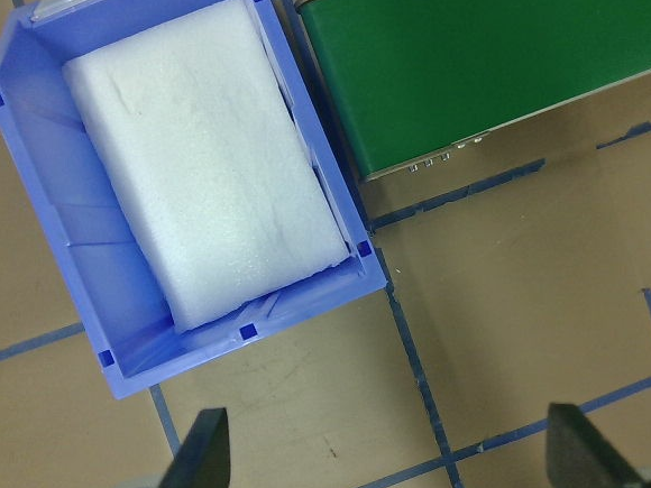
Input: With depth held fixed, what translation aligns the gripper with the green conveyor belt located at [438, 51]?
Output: Right: 6.5 centimeters / up: 17.6 centimeters
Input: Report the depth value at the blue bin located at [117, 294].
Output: 38.8 centimeters
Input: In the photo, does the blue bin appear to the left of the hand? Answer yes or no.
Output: Yes
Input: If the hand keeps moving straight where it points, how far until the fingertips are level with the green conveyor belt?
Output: 28.2 centimeters
